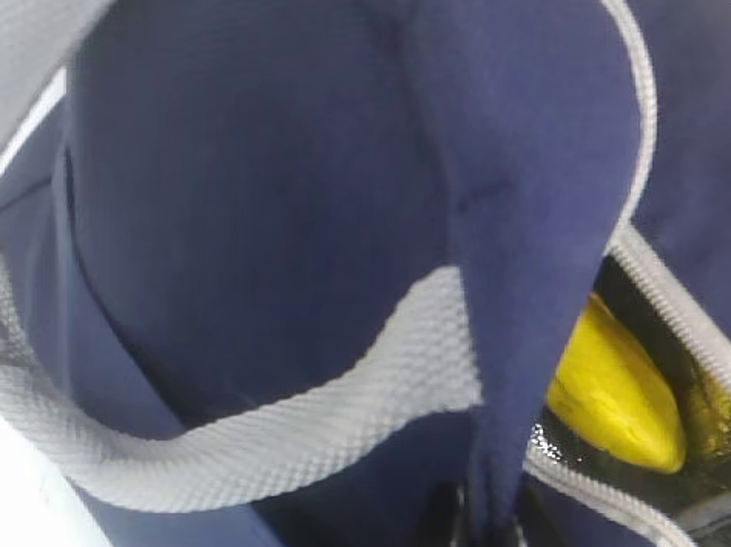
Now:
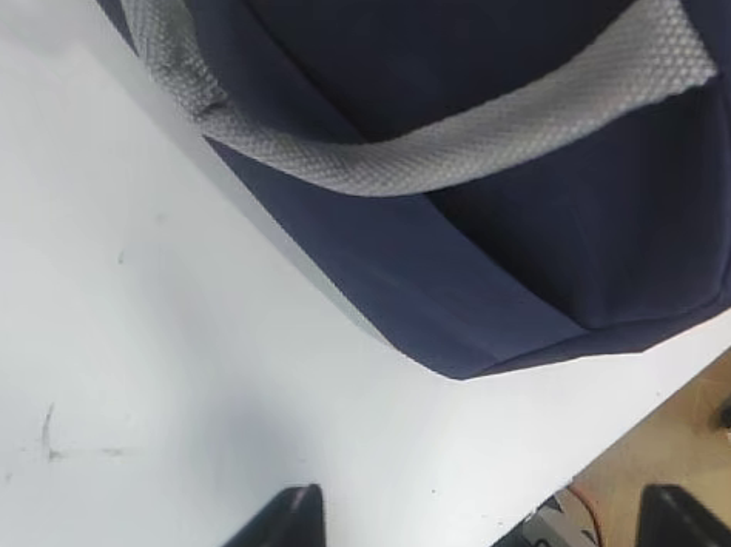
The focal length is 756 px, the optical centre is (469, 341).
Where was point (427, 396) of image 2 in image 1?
out of view
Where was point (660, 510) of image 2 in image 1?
on the gripper
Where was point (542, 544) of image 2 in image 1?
out of view
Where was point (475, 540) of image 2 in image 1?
out of view
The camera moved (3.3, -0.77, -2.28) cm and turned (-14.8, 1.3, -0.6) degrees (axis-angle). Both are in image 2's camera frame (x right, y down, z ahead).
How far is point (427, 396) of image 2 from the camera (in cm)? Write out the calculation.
Same point in image 1: out of view, so can't triangulate
Depth ~ 34.8 cm
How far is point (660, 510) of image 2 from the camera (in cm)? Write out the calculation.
Same point in image 1: it moves with the camera, so can't triangulate
Depth ~ 10.6 cm
